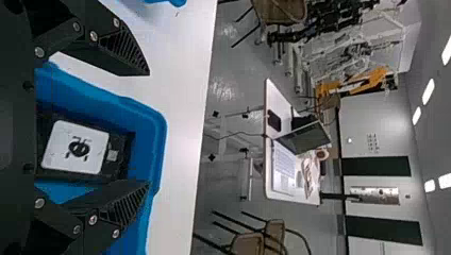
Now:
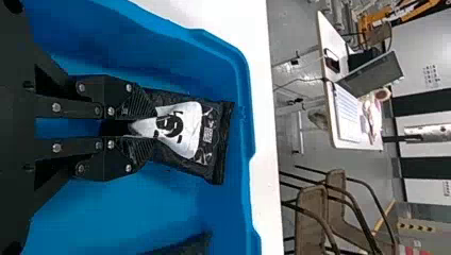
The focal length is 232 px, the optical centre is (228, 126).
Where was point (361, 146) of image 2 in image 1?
[295, 199]
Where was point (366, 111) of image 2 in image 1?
[305, 167]
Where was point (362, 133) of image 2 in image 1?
[298, 187]
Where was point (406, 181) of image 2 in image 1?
[350, 239]
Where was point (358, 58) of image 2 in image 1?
[300, 122]
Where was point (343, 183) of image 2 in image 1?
[282, 233]
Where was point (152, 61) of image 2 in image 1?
[89, 112]
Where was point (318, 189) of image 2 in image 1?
[255, 237]
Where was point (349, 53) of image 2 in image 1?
[293, 116]
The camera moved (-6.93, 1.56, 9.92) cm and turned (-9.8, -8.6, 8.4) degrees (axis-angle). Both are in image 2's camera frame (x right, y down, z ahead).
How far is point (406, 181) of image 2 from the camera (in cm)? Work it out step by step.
Same point in image 1: (350, 239)
Lens distortion: small
Without the rotation = (350, 239) rotated by (9.8, 8.6, -8.4) degrees = (402, 180)
Parallax in x = 402 − 406 = -4 px, too small to triangulate
Estimated depth ≈ 710.5 cm
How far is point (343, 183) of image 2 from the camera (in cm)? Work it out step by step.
Same point in image 1: (282, 233)
Lens distortion: small
Without the rotation = (282, 233) rotated by (9.8, 8.6, -8.4) degrees = (328, 181)
Parallax in x = 328 − 343 = -15 px
Pixels from centre = 328 − 228 = 100 px
Depth = (focal length × move right − pixels from centre × move ahead) / parallax = (232 × (-6.93) − 100 × 9.92) / (-15) = (-1607.76 − 992) / (-15) = -2599.76 / (-15) = 173.3 cm
